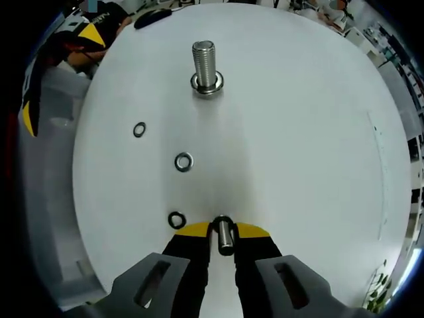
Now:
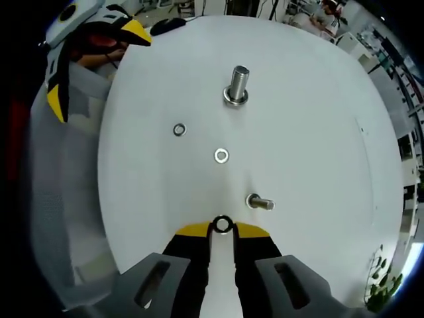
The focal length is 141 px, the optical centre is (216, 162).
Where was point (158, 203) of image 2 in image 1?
[119, 213]
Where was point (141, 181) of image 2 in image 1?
[104, 189]
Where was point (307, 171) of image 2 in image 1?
[306, 182]
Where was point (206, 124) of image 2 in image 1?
[170, 122]
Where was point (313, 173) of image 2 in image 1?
[314, 186]
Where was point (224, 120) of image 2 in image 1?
[193, 115]
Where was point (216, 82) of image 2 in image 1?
[189, 70]
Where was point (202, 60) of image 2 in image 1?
[178, 48]
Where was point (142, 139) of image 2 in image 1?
[107, 142]
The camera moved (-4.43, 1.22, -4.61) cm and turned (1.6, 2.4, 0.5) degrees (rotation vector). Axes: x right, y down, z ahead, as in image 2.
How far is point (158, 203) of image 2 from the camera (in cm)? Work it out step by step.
In image 1: (119, 213)
Lens distortion: too large to triangulate
Estimated depth: about 17.0 cm
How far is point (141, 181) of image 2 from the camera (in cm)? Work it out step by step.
In image 1: (104, 189)
Lens distortion: too large to triangulate
Estimated depth: about 17.4 cm
